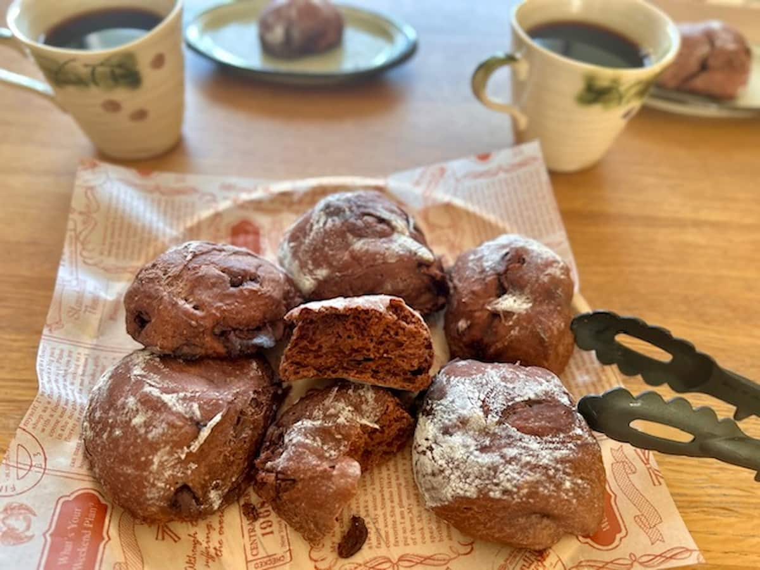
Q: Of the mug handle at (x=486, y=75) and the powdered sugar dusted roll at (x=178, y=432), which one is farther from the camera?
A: mug handle
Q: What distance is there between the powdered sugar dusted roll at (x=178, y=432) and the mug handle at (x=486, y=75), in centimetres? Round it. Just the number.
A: 27
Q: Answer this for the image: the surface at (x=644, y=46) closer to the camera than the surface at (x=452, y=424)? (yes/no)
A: no
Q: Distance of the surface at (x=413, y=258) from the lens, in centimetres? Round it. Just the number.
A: 46
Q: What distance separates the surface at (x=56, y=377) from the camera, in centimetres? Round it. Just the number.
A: 44
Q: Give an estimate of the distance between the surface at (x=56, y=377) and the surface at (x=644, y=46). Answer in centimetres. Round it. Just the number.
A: 36
